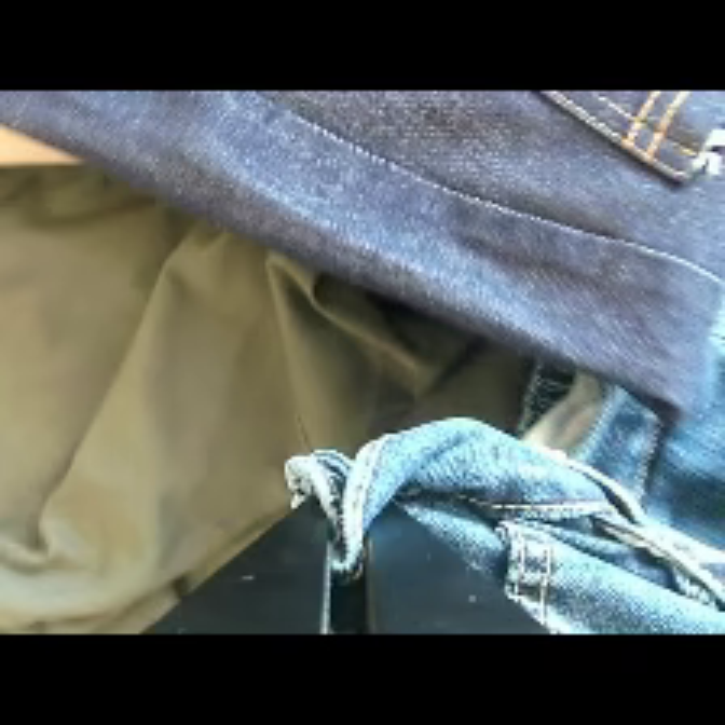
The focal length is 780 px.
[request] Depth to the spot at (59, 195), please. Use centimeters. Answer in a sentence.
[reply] The estimated depth of the spot at (59, 195) from the camera is 30.3 cm.
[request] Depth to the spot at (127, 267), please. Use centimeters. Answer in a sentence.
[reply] The estimated depth of the spot at (127, 267) from the camera is 30.1 cm.
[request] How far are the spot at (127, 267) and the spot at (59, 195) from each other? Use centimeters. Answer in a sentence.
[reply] The spot at (59, 195) lies at a distance from the spot at (127, 267) of about 3.9 cm.
